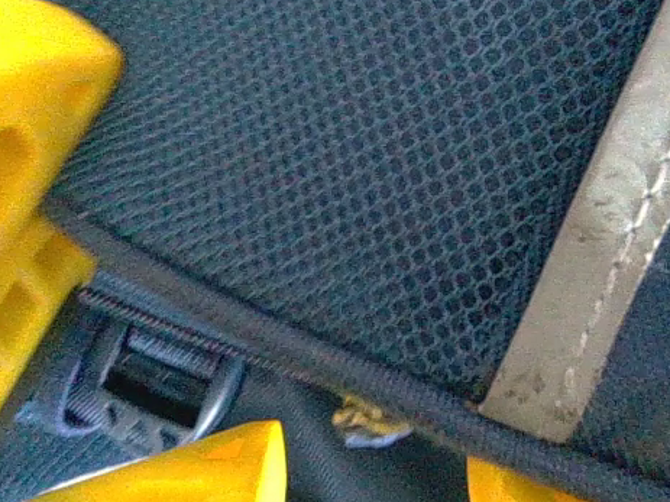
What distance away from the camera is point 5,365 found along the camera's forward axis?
83 mm

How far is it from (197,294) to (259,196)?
16mm

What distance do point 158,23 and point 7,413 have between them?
6.3 centimetres

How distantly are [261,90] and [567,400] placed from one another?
57mm

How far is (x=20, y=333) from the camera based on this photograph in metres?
0.085

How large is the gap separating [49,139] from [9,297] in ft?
0.076

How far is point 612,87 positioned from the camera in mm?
65

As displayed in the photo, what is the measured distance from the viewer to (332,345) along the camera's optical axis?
7.4cm

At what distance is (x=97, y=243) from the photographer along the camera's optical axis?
81 millimetres

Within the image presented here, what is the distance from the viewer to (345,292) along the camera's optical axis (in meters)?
0.075

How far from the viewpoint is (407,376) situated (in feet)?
0.236

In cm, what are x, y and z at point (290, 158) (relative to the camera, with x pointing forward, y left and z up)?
(7.8, 0.6, 1.3)

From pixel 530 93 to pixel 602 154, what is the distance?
1.2 centimetres

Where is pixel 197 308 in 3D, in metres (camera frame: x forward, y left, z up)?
(0.079, 0.019, -0.008)

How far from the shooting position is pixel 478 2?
6.9 cm

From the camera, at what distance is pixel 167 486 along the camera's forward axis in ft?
0.243

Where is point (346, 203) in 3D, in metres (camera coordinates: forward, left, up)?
(0.075, -0.002, 0.006)

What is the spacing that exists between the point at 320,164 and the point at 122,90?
3.3cm

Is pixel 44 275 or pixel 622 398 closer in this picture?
pixel 622 398
